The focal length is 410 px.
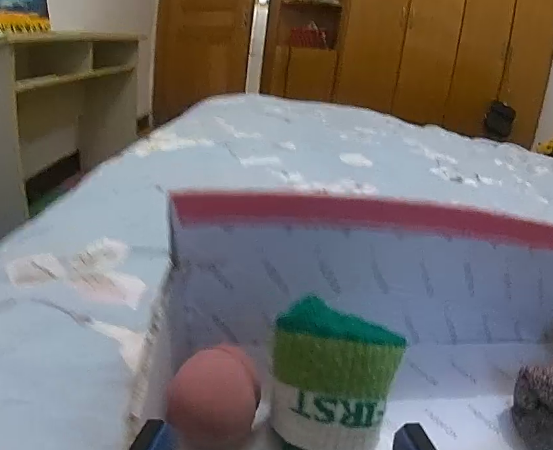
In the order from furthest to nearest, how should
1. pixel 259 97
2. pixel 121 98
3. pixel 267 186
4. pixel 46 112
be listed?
pixel 121 98 → pixel 46 112 → pixel 259 97 → pixel 267 186

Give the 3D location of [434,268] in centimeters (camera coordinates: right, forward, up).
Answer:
(8.2, 19.8, -2.0)

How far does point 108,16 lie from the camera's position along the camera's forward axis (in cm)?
218.9

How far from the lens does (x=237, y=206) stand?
17.7 centimetres

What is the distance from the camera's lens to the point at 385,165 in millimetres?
623

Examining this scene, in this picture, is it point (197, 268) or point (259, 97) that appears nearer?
point (197, 268)

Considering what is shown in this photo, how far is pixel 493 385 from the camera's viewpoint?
0.194 m

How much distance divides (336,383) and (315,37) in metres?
3.207

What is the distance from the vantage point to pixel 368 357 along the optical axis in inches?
5.46

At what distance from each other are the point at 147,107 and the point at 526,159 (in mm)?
2894

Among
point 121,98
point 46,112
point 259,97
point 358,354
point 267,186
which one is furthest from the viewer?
point 121,98

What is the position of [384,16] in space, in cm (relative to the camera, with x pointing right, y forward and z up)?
(72.5, 251.4, 151.1)

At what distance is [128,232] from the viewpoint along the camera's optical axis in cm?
30.8

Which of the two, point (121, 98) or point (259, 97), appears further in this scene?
point (121, 98)

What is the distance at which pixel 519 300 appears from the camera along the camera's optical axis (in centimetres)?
20.9

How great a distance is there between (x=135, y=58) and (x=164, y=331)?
2.090 m

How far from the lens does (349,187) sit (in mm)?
476

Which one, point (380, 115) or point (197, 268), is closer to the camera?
point (197, 268)

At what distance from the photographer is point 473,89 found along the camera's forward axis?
8.711 feet

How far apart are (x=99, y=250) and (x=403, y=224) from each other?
0.697 ft

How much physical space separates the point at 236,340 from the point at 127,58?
2057mm

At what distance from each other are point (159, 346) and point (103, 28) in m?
2.624

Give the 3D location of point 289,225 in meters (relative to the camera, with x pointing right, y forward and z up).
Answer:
(0.006, 0.182, 0.000)
